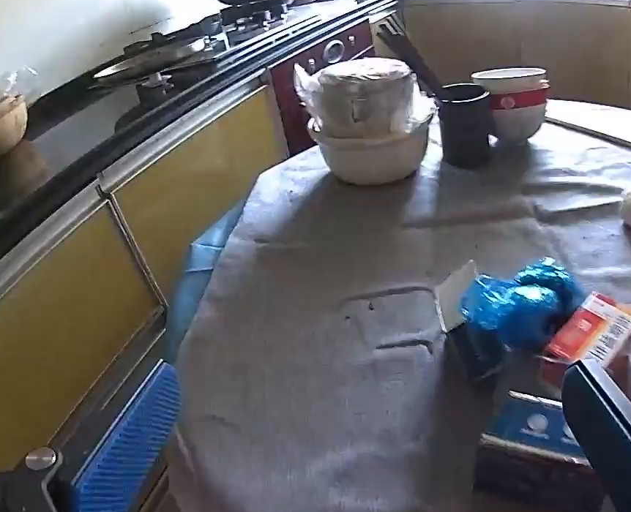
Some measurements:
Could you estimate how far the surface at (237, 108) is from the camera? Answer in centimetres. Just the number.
75.4

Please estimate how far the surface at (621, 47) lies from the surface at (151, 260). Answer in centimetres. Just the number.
159.5

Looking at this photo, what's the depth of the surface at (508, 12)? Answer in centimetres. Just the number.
133.5

